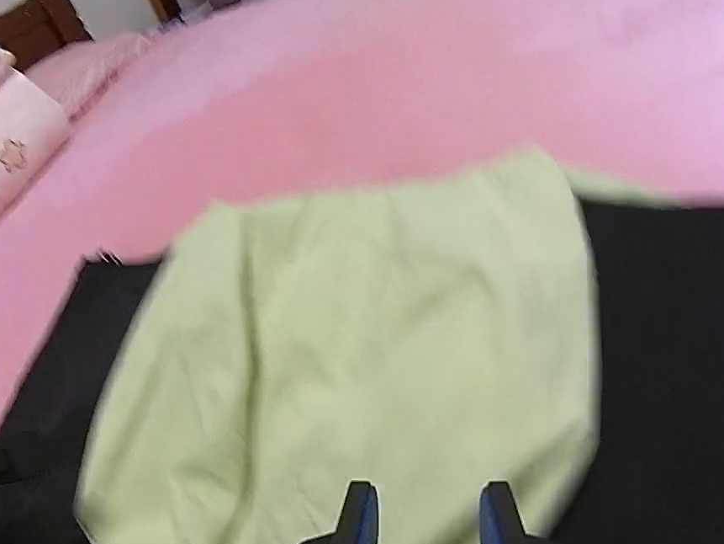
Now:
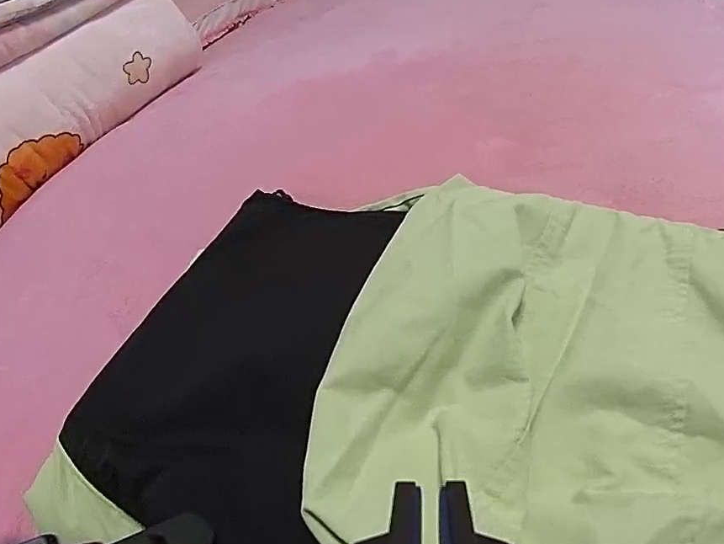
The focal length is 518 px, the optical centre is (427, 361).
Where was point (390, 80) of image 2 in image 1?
[215, 114]
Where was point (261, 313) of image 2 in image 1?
[87, 361]
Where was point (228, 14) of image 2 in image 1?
[95, 77]
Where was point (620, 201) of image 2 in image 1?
[384, 179]
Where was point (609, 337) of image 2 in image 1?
[334, 314]
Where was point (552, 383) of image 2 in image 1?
[281, 368]
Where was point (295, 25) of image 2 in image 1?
[153, 74]
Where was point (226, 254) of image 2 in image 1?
[67, 318]
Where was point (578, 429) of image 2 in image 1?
[298, 404]
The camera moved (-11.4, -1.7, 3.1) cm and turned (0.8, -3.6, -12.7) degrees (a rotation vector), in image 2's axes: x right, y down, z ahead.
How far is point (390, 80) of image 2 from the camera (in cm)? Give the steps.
In image 1: (215, 114)
Lens distortion: too large to triangulate
Estimated depth: about 54.9 cm
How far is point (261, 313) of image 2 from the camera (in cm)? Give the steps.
In image 1: (87, 361)
Lens distortion: too large to triangulate
Estimated depth: about 28.0 cm
